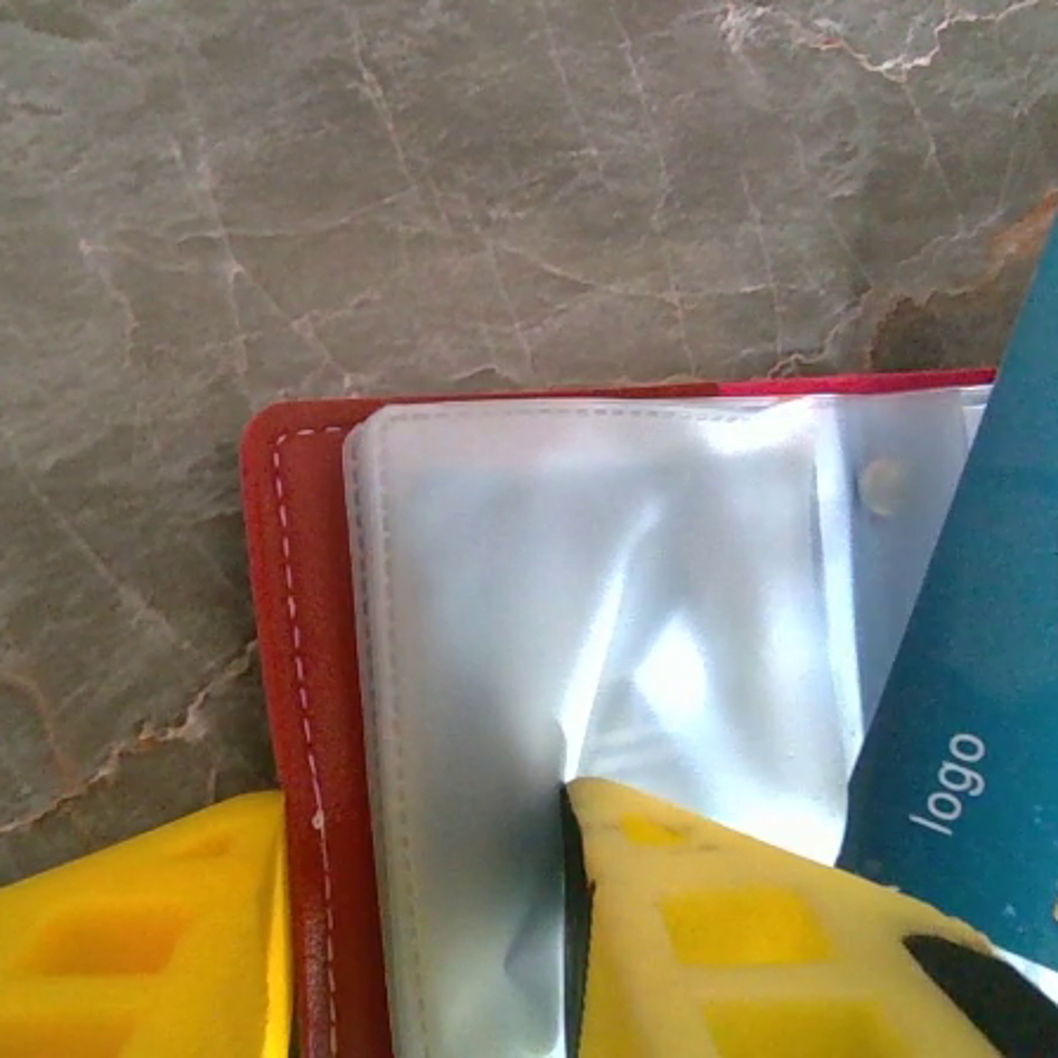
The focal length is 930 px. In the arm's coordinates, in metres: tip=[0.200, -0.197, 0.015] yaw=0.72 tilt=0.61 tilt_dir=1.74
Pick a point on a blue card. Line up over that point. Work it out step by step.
Blue card: at (1054, 610)
Where the gripper would land: (439, 837)
Error right in the picture ≈ 0.062 m
Error up in the picture ≈ 0.022 m
Picture right, in the arm's axes = (cos(yaw), sin(yaw)) = (cos(0.72), sin(0.72)) = (0.752, 0.659)
Picture up, in the arm's axes = (-sin(yaw), cos(yaw)) = (-0.659, 0.752)
Move = error right × picture right + error up × picture up = 0.062 × (0.752, 0.659) + 0.022 × (-0.659, 0.752) = (0.032, 0.057) m
Target = tip + move = (0.200, -0.197) + (0.032, 0.057) = (0.232, -0.140) m
Distance to move = √(0.032² + 0.057²) = 0.065 m
Lined up before the move (within 0.02 m)? 0.065 ≥ 0.02, so no
